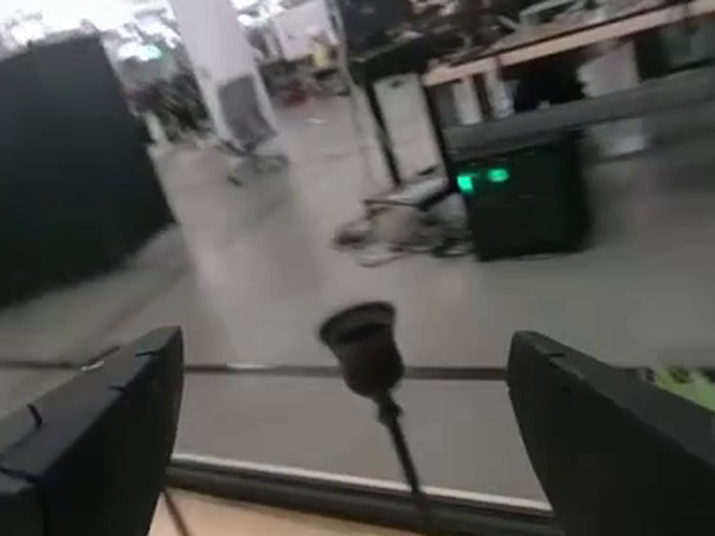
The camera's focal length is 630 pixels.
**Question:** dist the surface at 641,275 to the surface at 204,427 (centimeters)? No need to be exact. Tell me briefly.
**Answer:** The distance of the surface at 641,275 from the surface at 204,427 is about 167 centimeters.

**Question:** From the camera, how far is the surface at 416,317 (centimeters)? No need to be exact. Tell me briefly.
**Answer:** Along the camera's viewing axis, the surface at 416,317 is 256 centimeters out.

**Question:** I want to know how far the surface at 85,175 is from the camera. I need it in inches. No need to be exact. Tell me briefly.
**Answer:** The distance from the camera to the surface at 85,175 is 163 inches.

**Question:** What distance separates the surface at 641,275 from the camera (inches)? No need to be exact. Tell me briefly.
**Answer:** Relative to the camera, the surface at 641,275 sits at a depth of 93 inches.

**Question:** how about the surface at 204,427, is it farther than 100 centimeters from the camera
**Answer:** yes

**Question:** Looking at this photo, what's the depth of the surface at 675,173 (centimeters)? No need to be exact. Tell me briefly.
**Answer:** From the viewpoint of this photo, the surface at 675,173 is 314 centimeters away.

